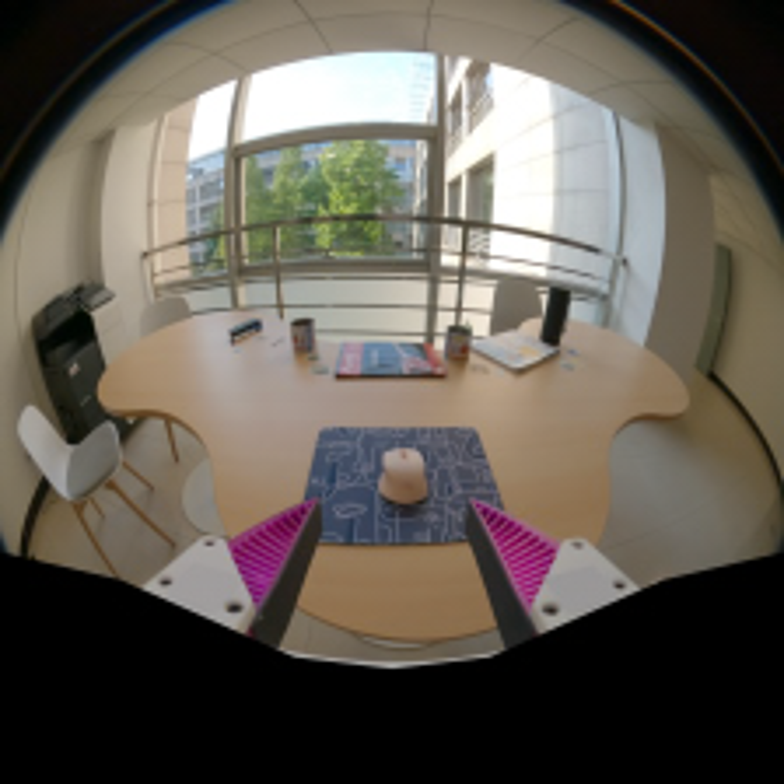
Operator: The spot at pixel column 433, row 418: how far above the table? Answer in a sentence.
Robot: Measured up from the table, the spot at pixel column 433, row 418 is at 0.0 cm.
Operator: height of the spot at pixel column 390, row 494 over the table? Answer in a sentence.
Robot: The spot at pixel column 390, row 494 is 1.6 cm above the table.
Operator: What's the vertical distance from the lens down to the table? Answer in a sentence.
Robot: The lens's height over the table is 37.5 cm.
